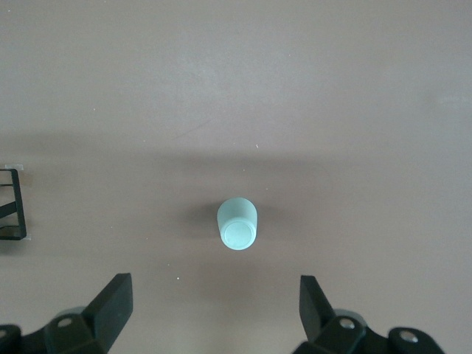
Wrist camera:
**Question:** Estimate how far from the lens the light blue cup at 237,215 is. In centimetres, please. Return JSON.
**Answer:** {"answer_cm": 45.4}

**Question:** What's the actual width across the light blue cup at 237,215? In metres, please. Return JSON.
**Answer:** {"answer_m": 0.062}

